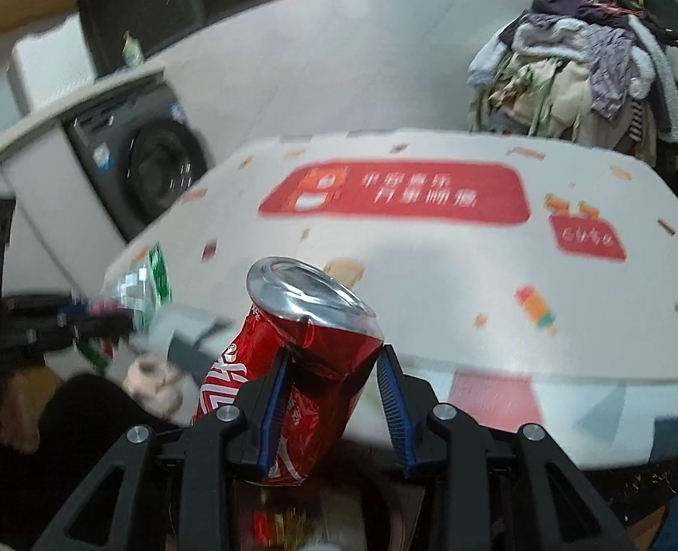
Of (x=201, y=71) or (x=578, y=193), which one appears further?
(x=201, y=71)

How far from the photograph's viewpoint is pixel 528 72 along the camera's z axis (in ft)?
1.90

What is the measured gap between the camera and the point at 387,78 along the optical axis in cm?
103.6

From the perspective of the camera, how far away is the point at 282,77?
1066 mm

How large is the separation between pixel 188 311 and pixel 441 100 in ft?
4.02

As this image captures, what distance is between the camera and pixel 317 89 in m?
1.10

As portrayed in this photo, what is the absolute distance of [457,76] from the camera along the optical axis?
0.97 metres

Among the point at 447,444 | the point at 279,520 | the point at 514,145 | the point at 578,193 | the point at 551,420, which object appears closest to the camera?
the point at 447,444

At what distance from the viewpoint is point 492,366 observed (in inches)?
7.64

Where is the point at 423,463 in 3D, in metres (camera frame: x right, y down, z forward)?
(0.021, 0.046, 0.062)

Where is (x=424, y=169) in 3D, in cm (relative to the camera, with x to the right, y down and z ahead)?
(13.3, -16.5, 43.8)

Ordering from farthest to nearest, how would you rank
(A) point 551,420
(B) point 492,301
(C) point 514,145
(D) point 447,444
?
(C) point 514,145 → (B) point 492,301 → (A) point 551,420 → (D) point 447,444

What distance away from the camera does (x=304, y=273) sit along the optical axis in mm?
120

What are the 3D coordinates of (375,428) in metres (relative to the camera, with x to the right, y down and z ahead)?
(0.026, 0.106, 0.192)

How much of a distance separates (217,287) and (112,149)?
913mm

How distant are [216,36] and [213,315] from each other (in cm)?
129.3

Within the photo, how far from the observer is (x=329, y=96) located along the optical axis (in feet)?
3.66

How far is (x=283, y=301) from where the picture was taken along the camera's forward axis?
10.2cm

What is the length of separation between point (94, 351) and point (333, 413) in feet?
0.55

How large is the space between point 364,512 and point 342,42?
4.606 feet

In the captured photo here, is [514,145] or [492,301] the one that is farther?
[514,145]

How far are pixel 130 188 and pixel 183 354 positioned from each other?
0.92 metres
